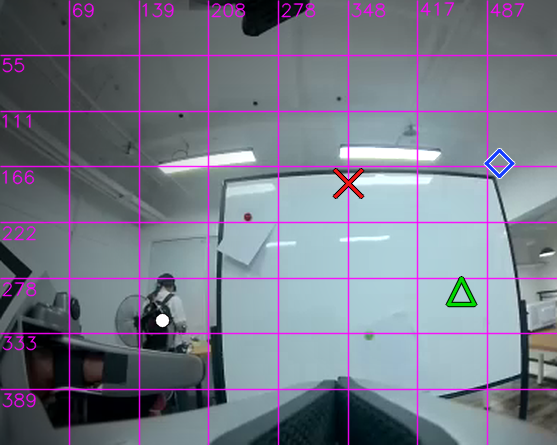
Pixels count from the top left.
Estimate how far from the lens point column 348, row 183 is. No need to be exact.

79 centimetres

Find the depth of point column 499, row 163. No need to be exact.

270 centimetres

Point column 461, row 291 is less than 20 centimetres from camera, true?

no

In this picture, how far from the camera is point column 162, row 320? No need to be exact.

113 centimetres

